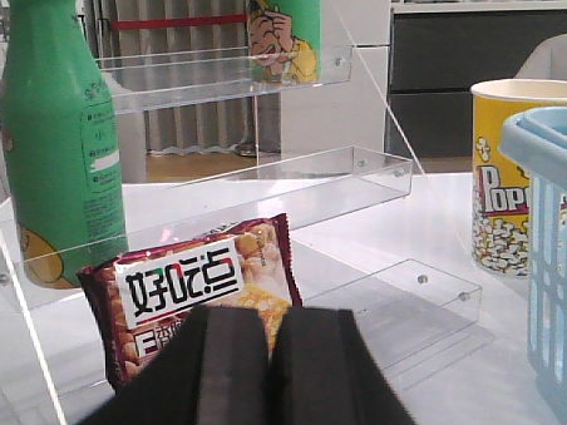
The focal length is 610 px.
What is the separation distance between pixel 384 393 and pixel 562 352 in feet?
1.143

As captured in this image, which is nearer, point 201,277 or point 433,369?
point 201,277

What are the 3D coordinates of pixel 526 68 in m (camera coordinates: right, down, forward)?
(0.629, -0.374, 1.615)

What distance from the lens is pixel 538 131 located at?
1.210 feet

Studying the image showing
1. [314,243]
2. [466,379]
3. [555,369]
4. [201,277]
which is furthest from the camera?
[314,243]

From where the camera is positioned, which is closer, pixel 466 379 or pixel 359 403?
pixel 359 403

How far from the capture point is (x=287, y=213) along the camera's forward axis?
18.45 inches

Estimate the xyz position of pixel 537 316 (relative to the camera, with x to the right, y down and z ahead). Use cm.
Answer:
(17.2, 7.0, 42.2)

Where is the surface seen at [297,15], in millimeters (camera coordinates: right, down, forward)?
(12, -165, 516)

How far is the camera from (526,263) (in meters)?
0.596

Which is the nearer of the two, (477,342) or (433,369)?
(433,369)

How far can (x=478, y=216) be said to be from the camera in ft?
2.022

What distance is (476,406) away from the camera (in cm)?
42.0

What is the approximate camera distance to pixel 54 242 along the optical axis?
36.3 centimetres

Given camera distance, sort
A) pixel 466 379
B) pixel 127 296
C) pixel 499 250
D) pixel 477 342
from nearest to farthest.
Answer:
pixel 127 296
pixel 466 379
pixel 477 342
pixel 499 250

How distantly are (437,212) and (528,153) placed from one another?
1.415 feet

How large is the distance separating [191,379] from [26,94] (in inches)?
11.61

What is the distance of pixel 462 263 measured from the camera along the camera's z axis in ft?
2.091

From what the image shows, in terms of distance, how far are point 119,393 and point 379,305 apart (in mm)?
493

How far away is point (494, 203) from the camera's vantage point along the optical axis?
592mm

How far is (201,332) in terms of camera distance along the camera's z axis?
0.101 metres

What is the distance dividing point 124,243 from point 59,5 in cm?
14.1

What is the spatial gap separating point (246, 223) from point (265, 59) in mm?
175
